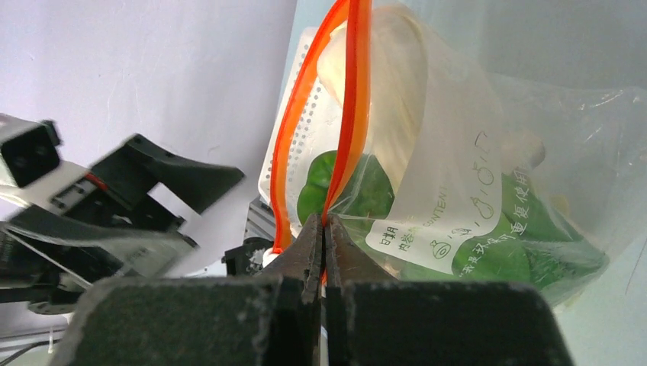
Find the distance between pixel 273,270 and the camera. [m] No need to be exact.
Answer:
Pixel 273,270 has a depth from the camera of 0.08 m.
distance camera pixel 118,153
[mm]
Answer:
Relative to the camera, pixel 118,153 sits at a depth of 298 mm.
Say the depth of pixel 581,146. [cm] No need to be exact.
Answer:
The distance from the camera to pixel 581,146 is 28 cm.
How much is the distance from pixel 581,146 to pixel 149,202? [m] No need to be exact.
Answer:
distance from pixel 581,146 to pixel 149,202 is roughly 0.38 m
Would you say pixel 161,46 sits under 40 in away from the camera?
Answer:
Yes
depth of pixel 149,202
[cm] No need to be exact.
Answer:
The z-distance from the camera to pixel 149,202 is 30 cm.
